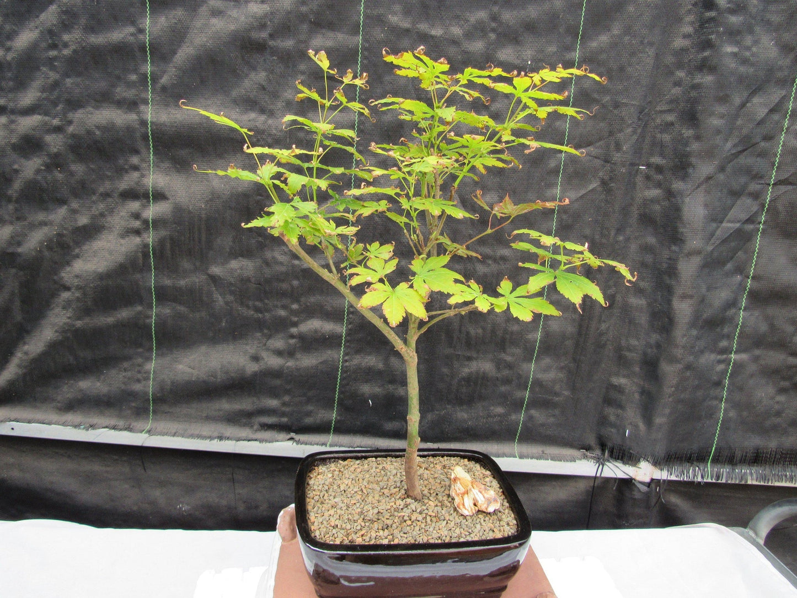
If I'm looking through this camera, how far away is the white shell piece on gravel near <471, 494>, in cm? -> around 50.6cm
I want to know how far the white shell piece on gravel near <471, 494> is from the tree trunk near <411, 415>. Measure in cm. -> around 8.4cm
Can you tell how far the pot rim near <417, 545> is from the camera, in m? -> around 0.452m
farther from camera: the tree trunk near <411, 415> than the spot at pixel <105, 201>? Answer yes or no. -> no
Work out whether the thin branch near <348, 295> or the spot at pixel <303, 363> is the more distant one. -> the spot at pixel <303, 363>
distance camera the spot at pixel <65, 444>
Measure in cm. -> around 72.5cm
